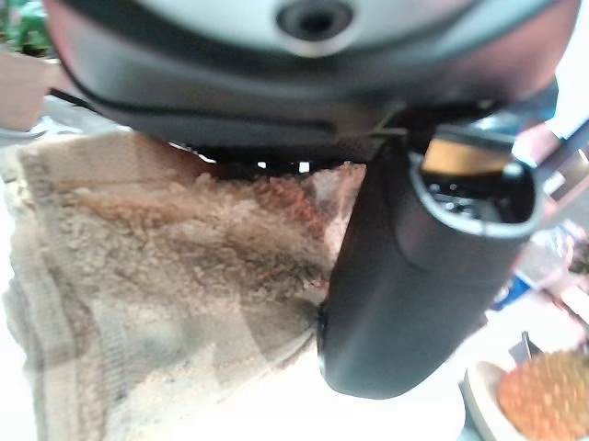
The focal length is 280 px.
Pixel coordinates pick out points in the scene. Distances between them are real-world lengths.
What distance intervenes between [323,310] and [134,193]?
0.078 meters

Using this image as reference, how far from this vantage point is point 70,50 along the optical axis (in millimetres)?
45

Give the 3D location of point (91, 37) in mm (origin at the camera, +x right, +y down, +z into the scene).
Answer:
(-33, -30, 42)

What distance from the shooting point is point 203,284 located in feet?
0.340

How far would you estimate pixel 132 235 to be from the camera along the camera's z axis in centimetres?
9.8

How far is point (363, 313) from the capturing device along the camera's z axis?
0.237ft

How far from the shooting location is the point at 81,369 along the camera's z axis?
0.299 feet

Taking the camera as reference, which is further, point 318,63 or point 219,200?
point 219,200

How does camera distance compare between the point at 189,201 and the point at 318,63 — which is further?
the point at 189,201

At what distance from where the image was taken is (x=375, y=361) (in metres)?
0.081

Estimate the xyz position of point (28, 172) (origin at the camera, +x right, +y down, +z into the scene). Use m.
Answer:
(-0.100, -0.022, 0.098)

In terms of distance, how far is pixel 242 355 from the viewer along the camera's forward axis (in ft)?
0.343

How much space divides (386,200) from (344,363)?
5.4cm

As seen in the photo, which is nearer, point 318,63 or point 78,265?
point 318,63

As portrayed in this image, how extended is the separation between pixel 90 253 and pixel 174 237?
1.03 inches

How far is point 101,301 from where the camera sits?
0.091 meters

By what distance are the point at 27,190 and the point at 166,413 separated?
9.3cm

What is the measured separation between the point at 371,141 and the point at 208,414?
0.118 metres

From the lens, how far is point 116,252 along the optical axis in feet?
0.314

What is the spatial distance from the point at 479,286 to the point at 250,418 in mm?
116

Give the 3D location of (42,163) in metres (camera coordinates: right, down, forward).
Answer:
(-0.094, -0.025, 0.097)
